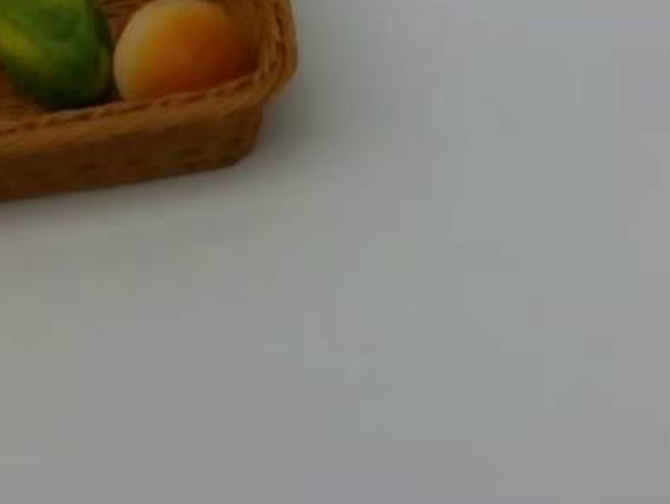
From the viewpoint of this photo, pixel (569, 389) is 45 cm away.
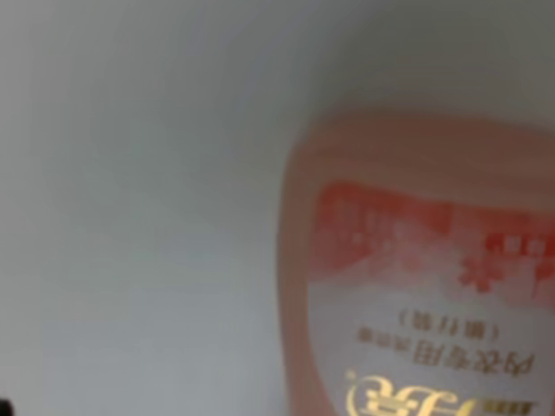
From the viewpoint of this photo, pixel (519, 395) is 13 cm away.
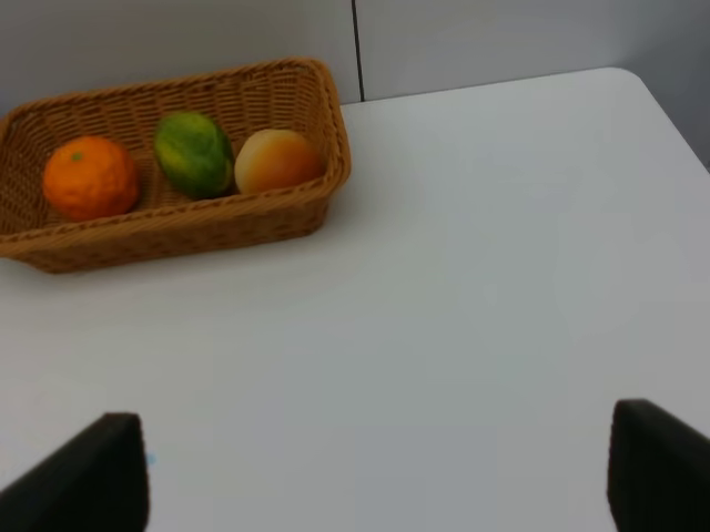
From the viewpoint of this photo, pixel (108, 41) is 61 cm away.
